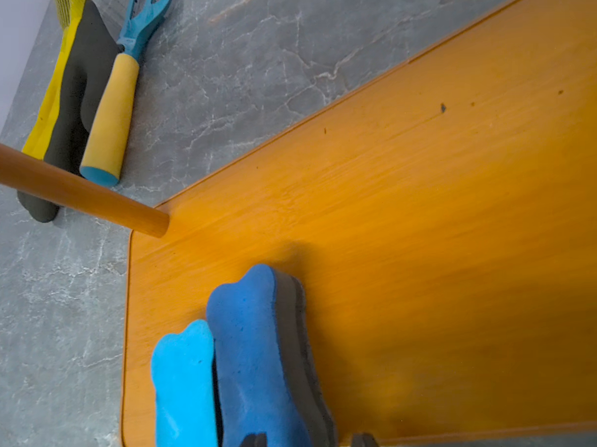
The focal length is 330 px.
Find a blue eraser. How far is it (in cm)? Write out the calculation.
Position in the image: (267, 380)
Edge pixels: (217, 379), (314, 369)
Apparent size = sqrt((314 - 217)^2 + (379 - 369)^2) = 98 px
True size ≈ 3.6 cm
Depth = focal length * true size / apparent size = 330 * 3.6 / 98 = 12.1 cm
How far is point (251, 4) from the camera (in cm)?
22.3
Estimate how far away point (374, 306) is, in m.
0.127
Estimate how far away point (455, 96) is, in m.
0.134
